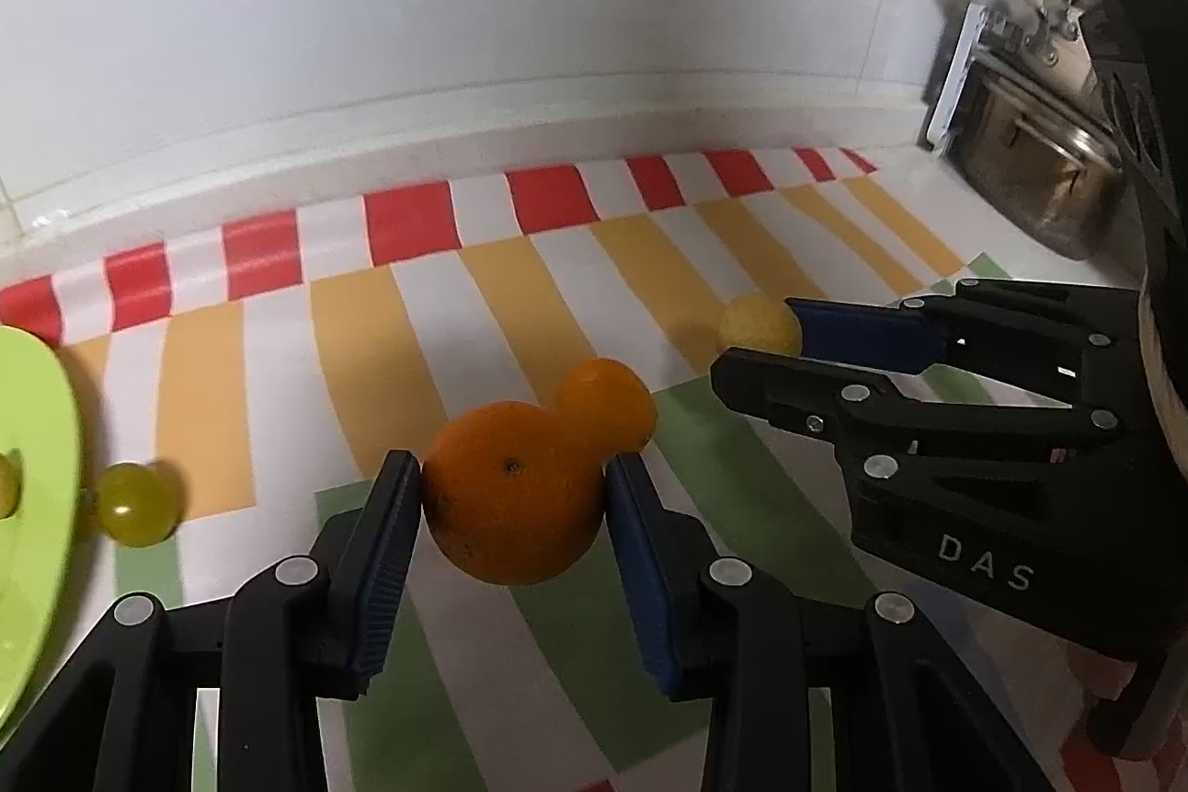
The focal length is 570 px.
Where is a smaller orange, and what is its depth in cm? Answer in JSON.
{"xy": [602, 401], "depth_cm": 17.6}
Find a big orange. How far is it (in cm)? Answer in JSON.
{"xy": [510, 500], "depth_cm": 10.4}
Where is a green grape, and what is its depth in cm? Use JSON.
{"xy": [138, 509], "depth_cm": 14.2}
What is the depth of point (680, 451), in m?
0.19
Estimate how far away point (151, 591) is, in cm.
13.9
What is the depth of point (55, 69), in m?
0.17
